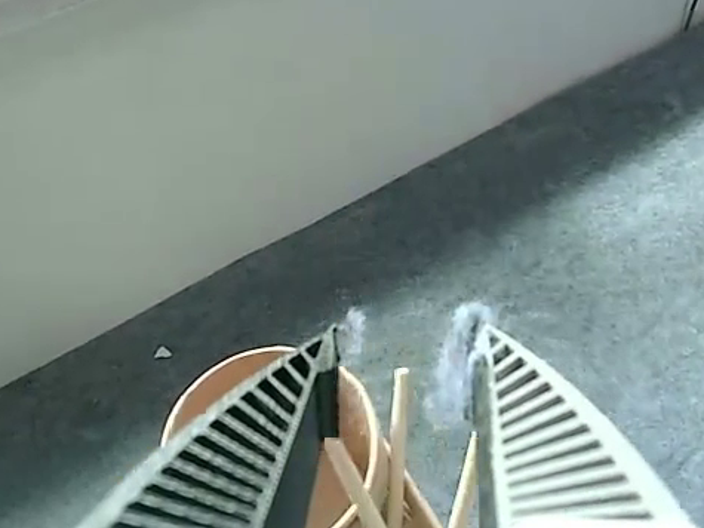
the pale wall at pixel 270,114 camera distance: 46.1 cm.
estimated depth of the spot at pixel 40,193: 41.1 cm.
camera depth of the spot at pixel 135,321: 51.0 cm.
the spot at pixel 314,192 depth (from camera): 53.0 cm.
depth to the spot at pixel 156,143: 43.0 cm.
